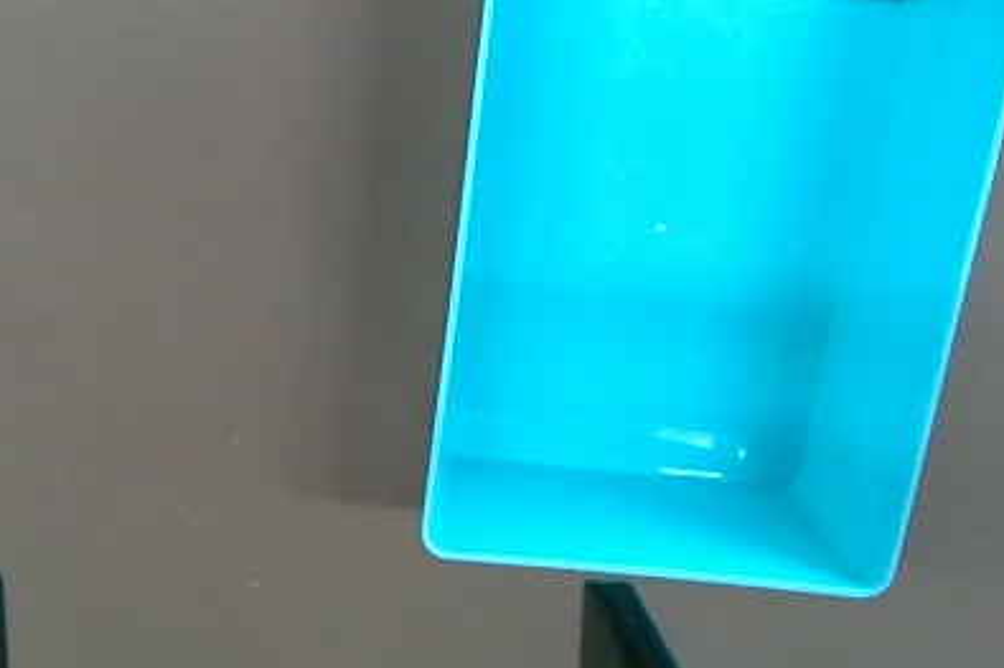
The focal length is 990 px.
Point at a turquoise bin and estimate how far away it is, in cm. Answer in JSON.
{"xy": [735, 133], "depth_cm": 55.2}
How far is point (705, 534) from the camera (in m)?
0.535
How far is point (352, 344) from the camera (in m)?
0.584
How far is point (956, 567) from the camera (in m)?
0.605
